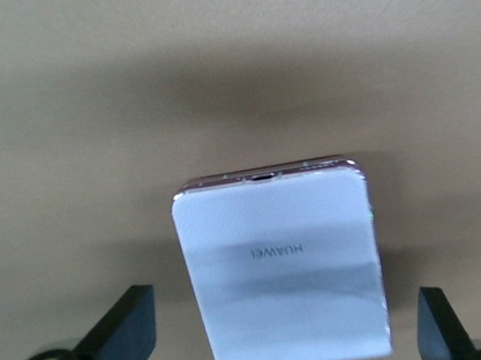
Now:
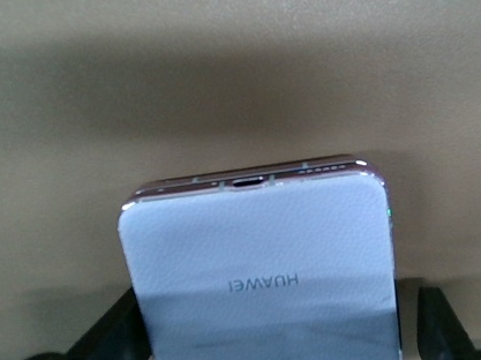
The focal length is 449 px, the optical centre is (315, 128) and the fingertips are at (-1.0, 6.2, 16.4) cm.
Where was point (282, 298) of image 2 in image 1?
[291, 263]
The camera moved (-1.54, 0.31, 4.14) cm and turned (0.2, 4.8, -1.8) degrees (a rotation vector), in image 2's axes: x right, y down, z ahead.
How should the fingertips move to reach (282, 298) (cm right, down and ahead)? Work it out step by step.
Match in image 1: (291, 263)
Lens distortion: small
Corrected for the turn = (291, 263) rotated by (-0.2, -4.8, 1.8) degrees = (249, 264)
Shift in y = 264 - 298 = -34 px
Pixels from centre = 264 - 128 = 136 px
Depth = (focal length · move down - pixels from centre · move ahead) / shift = (449 · 0.31 - 136 · 4.14) / (-34) = (139.19 - 563.04) / (-34) = -423.85 / (-34) = 12.5 cm
Right of the camera = (x - centre x) · depth / focal length = (282 - 315) · 12.5 / 449 = -0.9 cm
Down from the camera = (y - centre y) · depth / focal length = (298 - 128) · 12.5 / 449 = 4.7 cm
From the fingertips = (right, down, depth) - fingertips = (-0.9, 4.7, 12.5) - (-1.0, 6.2, 16.4) = (0.1, -1.5, -3.9) cm
Is that point where the fingertips would close? maybe
